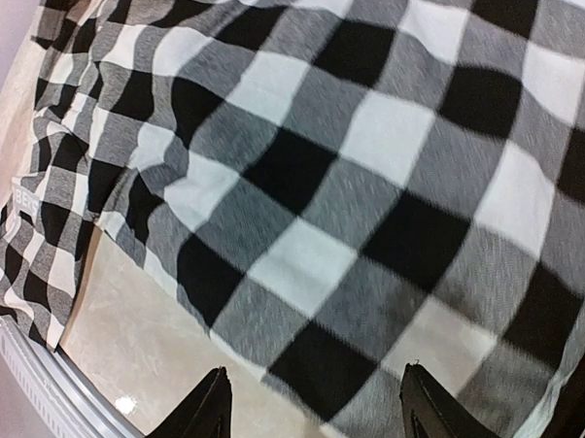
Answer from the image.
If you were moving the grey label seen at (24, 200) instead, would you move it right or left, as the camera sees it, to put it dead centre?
Right
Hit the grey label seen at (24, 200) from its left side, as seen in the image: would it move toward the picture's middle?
Yes
